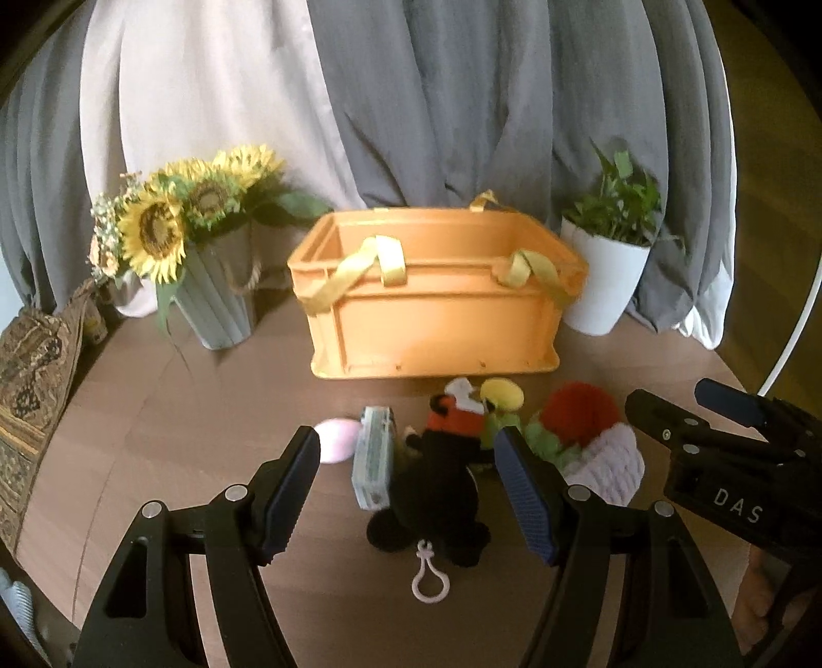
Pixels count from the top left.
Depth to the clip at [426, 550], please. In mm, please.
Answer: The clip at [426, 550] lies at roughly 201 millimetres from the camera.
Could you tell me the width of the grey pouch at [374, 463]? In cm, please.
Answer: A grasp on the grey pouch at [374, 463] requires a jaw opening of about 2.9 centimetres.
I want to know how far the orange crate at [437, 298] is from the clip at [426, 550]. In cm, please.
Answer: From the orange crate at [437, 298] to the clip at [426, 550] it is 21.7 centimetres.
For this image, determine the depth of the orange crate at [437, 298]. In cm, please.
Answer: In this image, the depth of the orange crate at [437, 298] is roughly 29.3 centimetres.
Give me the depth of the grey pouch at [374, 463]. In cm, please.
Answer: Measured from the camera, the grey pouch at [374, 463] is 21.4 centimetres away.
